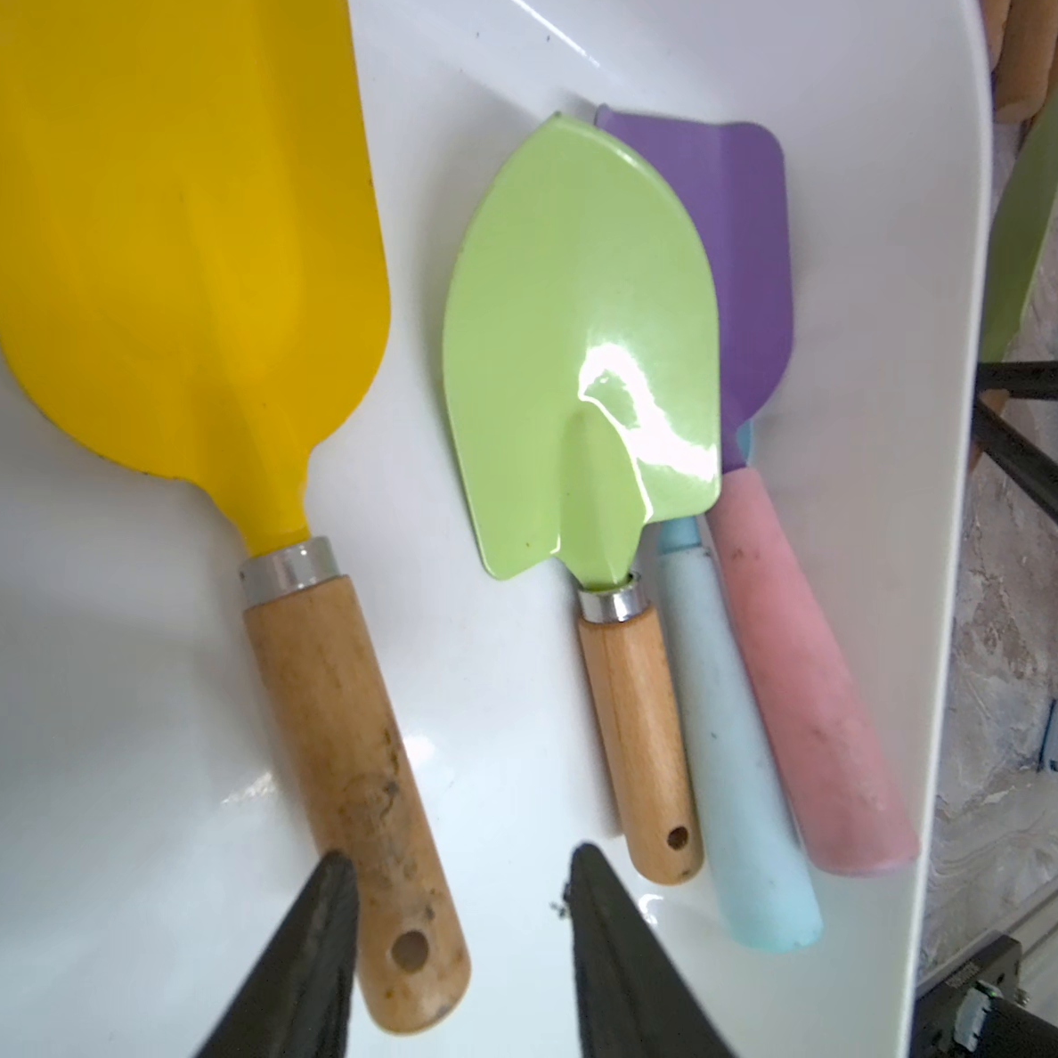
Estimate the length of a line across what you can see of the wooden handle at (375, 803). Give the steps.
Real span ≈ 2.0 cm
Opposite edges: (311, 824), (417, 791)
Apparent span = √((417 − 311)² + (824 − 791)²) = 111 px
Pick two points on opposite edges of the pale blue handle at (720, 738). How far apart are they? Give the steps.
Real span ≈ 2.1 cm
Opposite edges: (687, 748), (762, 727)
Apparent span = √((762 − 687)² + (748 − 727)²) = 78 px
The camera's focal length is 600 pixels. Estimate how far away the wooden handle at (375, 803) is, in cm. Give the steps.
Depth = focal length × real span / apparent span = 600 × 2.0 / 111 = 10.8 cm
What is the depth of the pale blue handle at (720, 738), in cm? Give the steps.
Depth = focal length × real span / apparent span = 600 × 2.1 / 78 = 16.2 cm
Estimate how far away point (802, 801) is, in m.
0.15
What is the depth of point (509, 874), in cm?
16.6
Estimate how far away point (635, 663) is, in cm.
16.4
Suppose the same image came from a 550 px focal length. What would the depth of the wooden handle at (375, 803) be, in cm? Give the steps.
Depth = focal length × real span / apparent span = 550 × 2.0 / 111 = 9.9 cm
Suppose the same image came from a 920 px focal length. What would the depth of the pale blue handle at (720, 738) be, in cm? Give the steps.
Depth = focal length × real span / apparent span = 920 × 2.1 / 78 = 24.8 cm
